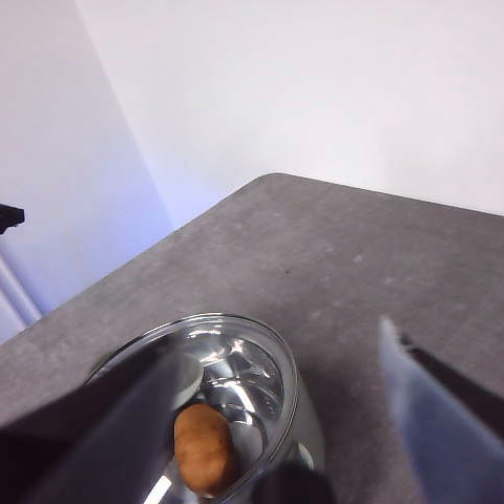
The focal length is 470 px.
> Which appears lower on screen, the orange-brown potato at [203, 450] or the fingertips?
the orange-brown potato at [203, 450]
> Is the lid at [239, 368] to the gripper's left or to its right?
left
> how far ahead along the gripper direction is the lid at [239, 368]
about 33.6 cm
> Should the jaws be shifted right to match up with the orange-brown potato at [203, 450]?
no
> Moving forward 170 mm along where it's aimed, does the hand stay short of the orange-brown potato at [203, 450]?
yes
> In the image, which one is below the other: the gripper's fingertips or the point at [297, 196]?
the gripper's fingertips
